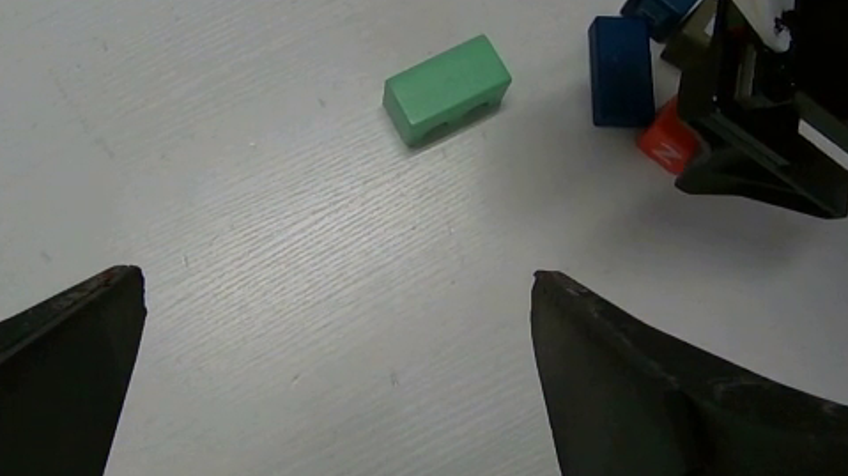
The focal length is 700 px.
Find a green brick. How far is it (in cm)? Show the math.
Position in the image: (445, 89)
Edge pixels: (390, 120), (503, 63)
Span in the image = √((503 - 390)² + (120 - 63)²) = 127 px
True span ≈ 6.4 cm
Depth = focal length · true span / span in the image = 700 · 6.4 / 127 = 35.3 cm
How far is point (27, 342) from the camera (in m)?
0.099
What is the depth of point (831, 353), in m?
0.352
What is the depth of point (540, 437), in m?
0.342
